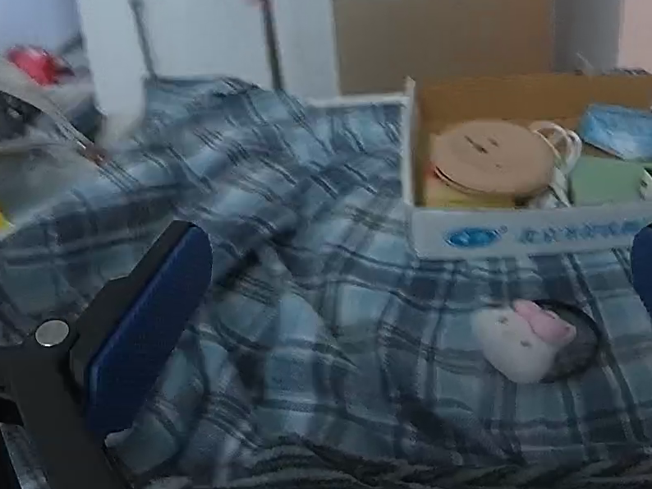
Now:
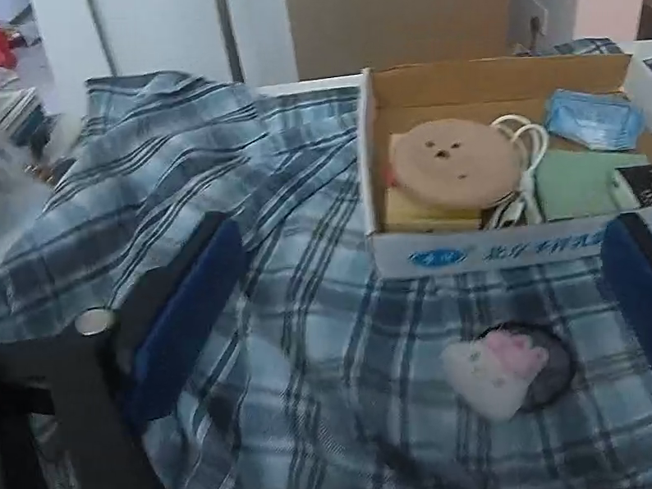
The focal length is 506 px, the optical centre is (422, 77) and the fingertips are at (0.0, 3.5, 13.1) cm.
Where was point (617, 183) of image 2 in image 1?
[646, 182]
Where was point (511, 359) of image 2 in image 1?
[540, 325]
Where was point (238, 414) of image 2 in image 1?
[265, 367]
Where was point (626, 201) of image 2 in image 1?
out of view
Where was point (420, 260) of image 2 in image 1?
[455, 239]
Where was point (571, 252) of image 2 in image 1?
[601, 241]
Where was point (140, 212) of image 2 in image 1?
[187, 191]
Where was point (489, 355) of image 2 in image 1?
[518, 319]
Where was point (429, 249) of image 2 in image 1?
[464, 227]
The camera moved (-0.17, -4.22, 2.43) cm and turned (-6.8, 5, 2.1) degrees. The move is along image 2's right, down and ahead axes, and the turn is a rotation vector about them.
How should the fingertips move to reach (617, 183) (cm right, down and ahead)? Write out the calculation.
Match in image 1: (646, 182)
Lens distortion: large, but it mostly cancels out here
With the camera's turn undone = (646, 182) rotated by (6.8, -5, -2.1) degrees = (594, 111)
Parallax in y = 111 - 183 = -72 px
Pixels from centre = 111 - 77 = 34 px
Depth = (focal length · move down - pixels from centre · move ahead) / parallax = (506 · (-4.22) - 34 · 2.43) / (-72) = (-2135.32 - 82.62) / (-72) = -2217.94 / (-72) = 30.8 cm
Right of the camera ≈ 12.8 cm
Down from the camera ≈ 6.9 cm
Offset = (right, down, depth) - fingertips = (12.8, 6.9, 30.8) - (0.0, 3.5, 13.1) = (12.8, 3.4, 17.7) cm
Between the fingers? no
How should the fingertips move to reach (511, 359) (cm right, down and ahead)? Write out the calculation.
Match in image 1: (540, 325)
Lens distortion: too large to triangulate
Depth ≈ 20.6 cm
Right of the camera ≈ 4.2 cm
Down from the camera ≈ 13.0 cm
Offset = (right, down, depth) - fingertips = (4.2, 13.0, 20.6) - (0.0, 3.5, 13.1) = (4.2, 9.5, 7.5) cm
Between the fingers? no
